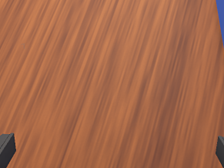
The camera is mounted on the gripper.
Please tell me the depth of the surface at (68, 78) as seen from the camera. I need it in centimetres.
17.6 centimetres.
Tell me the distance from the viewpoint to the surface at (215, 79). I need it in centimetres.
16.5 centimetres.
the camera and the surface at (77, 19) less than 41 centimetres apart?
Yes.
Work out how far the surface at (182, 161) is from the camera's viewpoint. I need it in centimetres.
15.3 centimetres.
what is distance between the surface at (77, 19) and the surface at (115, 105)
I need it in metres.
0.068 metres.
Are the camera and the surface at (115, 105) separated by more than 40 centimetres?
No.
